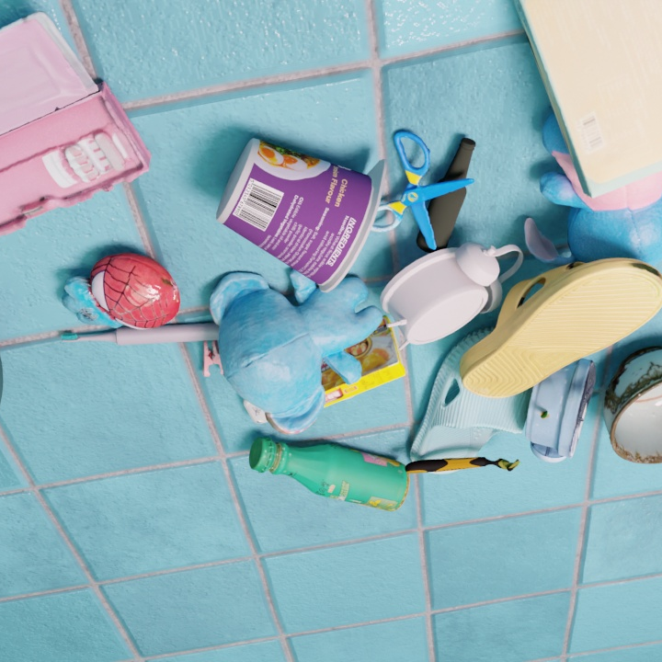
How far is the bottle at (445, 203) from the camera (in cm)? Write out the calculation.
Edge pixels: (470, 138), (428, 251)
Physical size across the line of sight ≈ 12.0 cm
Size in pixels = √((470 − 428)² + (251 − 138)²) = 121 px
Focal length ≈ 840 px
Depth = focal length × physical size ÷ size in pixels = 840 × 12.0 ÷ 121 = 83.3 cm
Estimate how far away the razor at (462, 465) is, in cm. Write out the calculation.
Edge pixels: (405, 466), (519, 463)
Physical size across the line of sight ≈ 14.4 cm
Size in pixels = √((519 − 405)² + (466 − 463)²) = 114 px
Depth = focal length × physical size ÷ size in pixels = 840 × 14.4 ÷ 114 = 106.1 cm
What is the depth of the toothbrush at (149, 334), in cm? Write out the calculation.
Edge pixels: (61, 338), (218, 331)
Physical size across the line of sight ≈ 17.4 cm
Size in pixels = √((218 − 61)² + (338 − 331)²) = 157 px
Depth = focal length × physical size ÷ size in pixels = 840 × 17.4 ÷ 157 = 93.1 cm
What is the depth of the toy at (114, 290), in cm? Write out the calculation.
Edge pixels: (63, 289), (180, 292)
Physical size across the line of sight ≈ 12.0 cm
Size in pixels = √((180 − 63)² + (292 − 289)²) = 117 px
Depth = focal length × physical size ÷ size in pixels = 840 × 12.0 ÷ 117 = 86.2 cm
